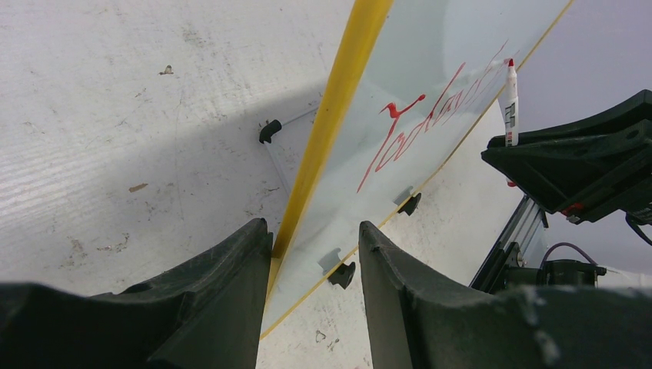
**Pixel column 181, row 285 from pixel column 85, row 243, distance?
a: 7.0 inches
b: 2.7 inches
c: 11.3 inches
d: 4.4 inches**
a

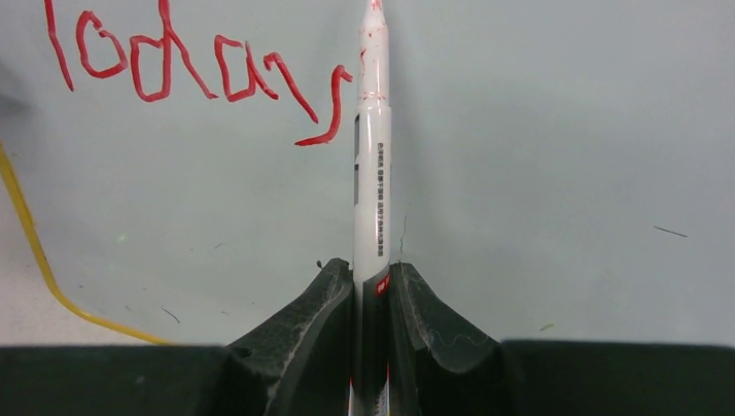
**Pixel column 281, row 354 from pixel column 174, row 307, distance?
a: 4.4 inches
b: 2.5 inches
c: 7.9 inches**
c

